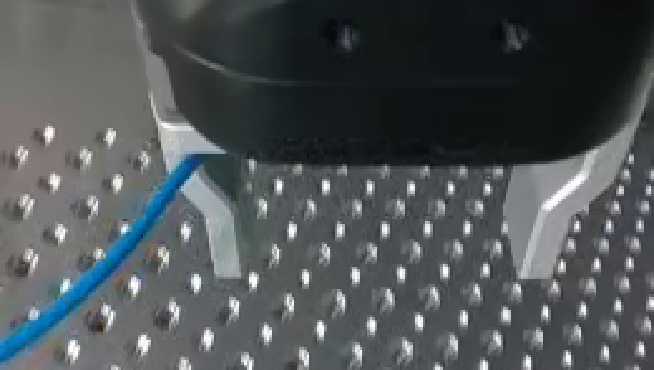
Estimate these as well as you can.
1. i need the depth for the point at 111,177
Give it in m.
0.261 meters.
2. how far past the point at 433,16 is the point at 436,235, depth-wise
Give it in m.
0.227 meters.
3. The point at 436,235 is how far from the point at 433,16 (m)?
0.233 meters.
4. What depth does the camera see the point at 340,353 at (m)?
0.254 meters.
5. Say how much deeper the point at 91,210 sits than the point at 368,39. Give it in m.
0.171 meters.
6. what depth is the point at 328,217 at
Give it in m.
0.288 meters.
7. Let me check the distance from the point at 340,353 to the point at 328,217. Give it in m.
0.056 meters.
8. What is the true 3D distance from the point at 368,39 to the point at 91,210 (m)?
0.191 meters.
